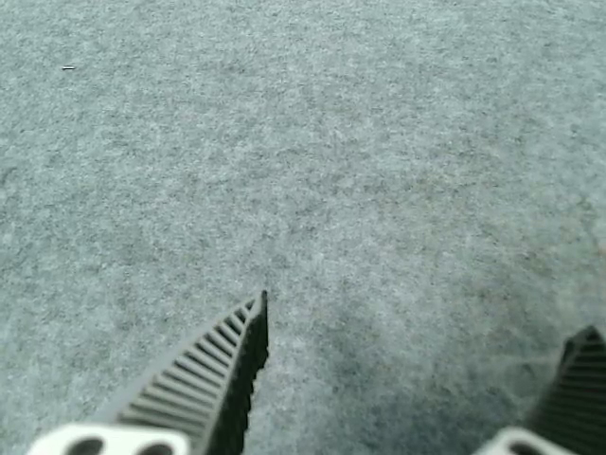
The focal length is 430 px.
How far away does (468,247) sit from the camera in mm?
198

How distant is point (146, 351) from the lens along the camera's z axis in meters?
0.188

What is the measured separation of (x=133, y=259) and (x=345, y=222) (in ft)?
0.352

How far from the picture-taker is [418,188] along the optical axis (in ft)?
0.721

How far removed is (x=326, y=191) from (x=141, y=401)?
0.157 meters

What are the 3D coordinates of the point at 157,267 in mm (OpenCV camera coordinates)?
(-71, 20, 210)

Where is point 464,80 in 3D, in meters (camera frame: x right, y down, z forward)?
(0.099, -0.089, 0.261)

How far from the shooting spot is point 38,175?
0.252 metres

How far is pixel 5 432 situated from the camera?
175mm

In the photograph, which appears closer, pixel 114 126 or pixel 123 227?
pixel 123 227

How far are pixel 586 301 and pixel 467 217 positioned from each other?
0.060 metres

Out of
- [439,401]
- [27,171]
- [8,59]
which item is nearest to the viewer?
[439,401]

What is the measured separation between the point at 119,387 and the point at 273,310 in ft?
0.235

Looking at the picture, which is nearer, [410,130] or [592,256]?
[592,256]

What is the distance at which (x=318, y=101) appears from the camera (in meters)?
0.262

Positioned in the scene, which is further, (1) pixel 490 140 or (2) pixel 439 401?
(1) pixel 490 140

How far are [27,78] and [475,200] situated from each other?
0.310 m

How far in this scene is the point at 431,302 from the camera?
186mm

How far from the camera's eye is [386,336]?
180 mm

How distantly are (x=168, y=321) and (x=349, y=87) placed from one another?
0.174m

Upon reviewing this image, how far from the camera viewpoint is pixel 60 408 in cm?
17.8

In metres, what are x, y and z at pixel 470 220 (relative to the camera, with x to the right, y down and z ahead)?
(0.081, -0.003, 0.206)

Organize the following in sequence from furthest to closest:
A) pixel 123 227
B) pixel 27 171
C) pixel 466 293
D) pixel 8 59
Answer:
pixel 8 59 > pixel 27 171 > pixel 123 227 > pixel 466 293
